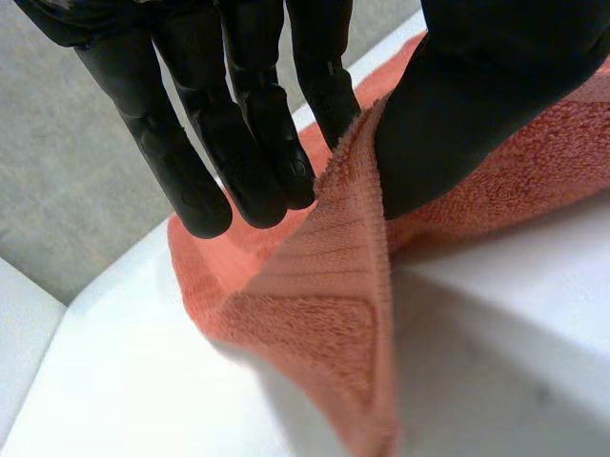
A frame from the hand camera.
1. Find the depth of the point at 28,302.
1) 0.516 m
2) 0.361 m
1)
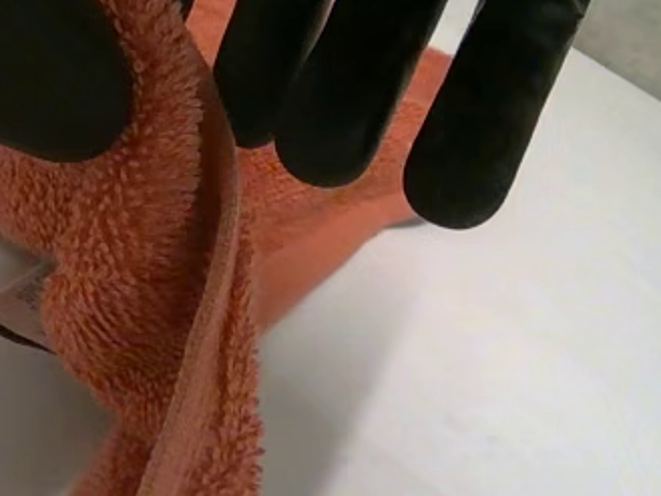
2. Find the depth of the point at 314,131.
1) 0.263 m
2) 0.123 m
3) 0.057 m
2)
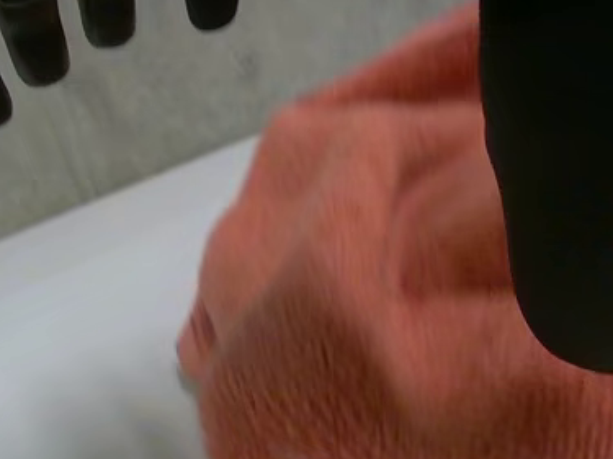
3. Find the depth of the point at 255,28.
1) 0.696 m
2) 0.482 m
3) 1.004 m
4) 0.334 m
1)
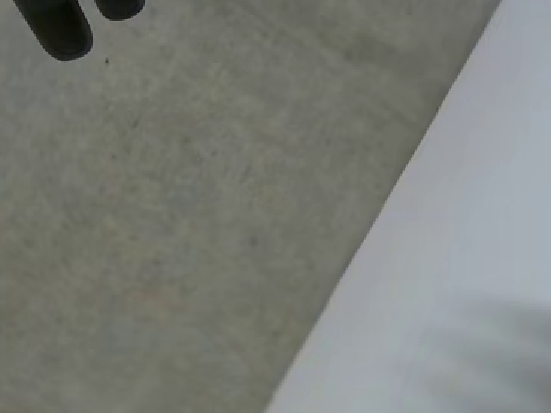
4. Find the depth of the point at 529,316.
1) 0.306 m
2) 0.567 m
1)
